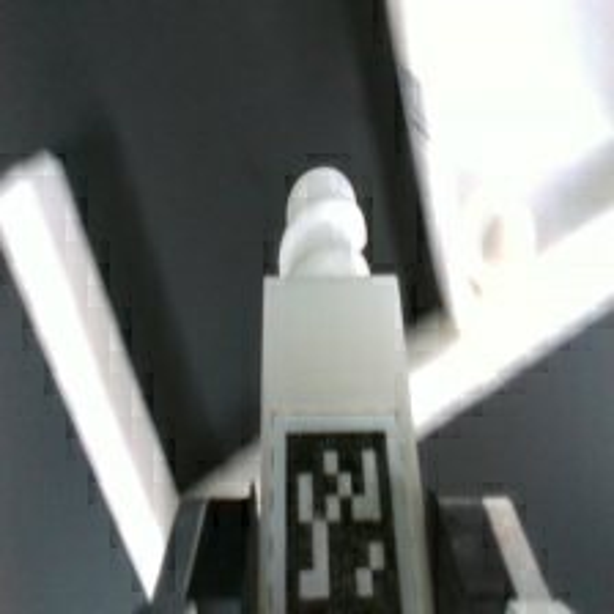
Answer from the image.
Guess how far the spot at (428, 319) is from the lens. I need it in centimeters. approx. 26.6 cm
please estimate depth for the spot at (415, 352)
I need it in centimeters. approx. 26.3 cm
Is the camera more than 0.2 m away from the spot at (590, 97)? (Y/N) Y
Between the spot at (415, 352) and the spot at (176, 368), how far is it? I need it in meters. approx. 0.145 m
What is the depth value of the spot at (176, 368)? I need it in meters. approx. 0.265 m
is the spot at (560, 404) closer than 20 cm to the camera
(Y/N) N
